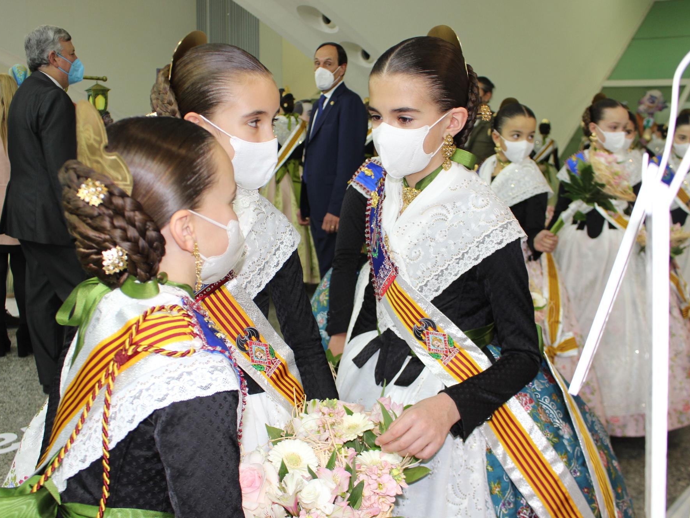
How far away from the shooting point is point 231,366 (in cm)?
82

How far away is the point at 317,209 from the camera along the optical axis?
4.21 meters

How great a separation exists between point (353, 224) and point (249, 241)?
0.53 metres

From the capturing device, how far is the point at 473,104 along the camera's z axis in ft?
4.57

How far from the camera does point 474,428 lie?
1176 millimetres

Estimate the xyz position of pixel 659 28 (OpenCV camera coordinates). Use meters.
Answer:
(5.45, -4.00, 10.67)

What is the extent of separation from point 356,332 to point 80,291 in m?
0.84

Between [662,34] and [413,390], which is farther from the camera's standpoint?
[662,34]

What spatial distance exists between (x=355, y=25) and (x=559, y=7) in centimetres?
364

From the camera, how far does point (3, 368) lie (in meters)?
3.24

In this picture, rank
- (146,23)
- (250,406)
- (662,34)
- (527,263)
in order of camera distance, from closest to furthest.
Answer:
(250,406) → (527,263) → (146,23) → (662,34)

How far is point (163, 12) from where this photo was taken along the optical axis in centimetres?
873

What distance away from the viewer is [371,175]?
5.66 feet

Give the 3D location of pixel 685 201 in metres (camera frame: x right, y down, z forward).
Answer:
(1.90, -0.32, 3.43)

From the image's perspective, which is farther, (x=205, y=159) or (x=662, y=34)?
(x=662, y=34)

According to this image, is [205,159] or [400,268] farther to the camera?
[400,268]

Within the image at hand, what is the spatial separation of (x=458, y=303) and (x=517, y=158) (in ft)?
5.97

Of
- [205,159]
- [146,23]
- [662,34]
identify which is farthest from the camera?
[662,34]

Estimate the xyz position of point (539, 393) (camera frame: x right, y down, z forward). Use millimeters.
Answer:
(411, 283, 1298)

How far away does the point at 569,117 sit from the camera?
8780 mm

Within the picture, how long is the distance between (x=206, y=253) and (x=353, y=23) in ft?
15.7

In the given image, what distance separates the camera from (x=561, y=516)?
1218mm

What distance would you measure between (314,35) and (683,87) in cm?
717
